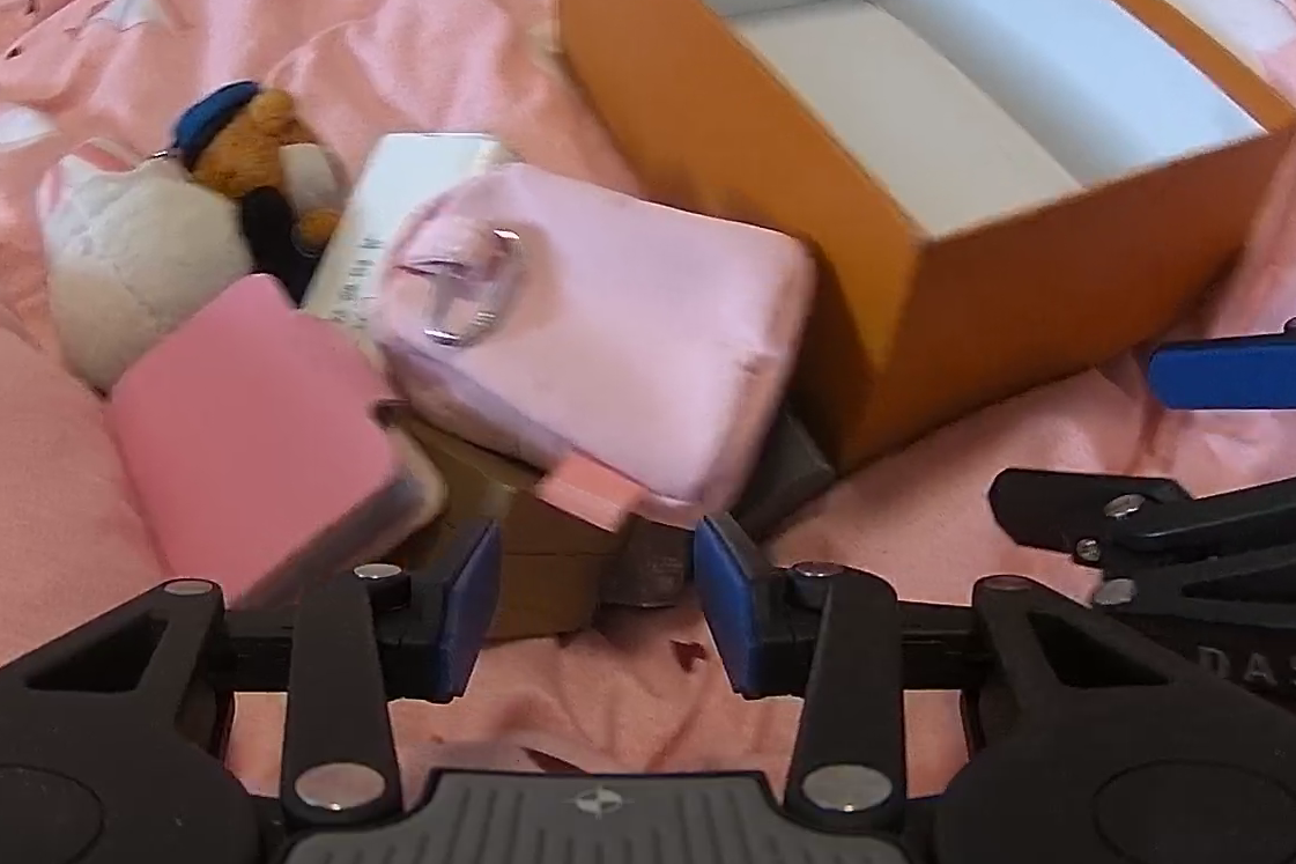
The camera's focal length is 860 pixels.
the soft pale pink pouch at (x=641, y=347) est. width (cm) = 11.6
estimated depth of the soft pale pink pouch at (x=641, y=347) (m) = 0.229
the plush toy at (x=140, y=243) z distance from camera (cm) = 26.0
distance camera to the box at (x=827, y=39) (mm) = 478
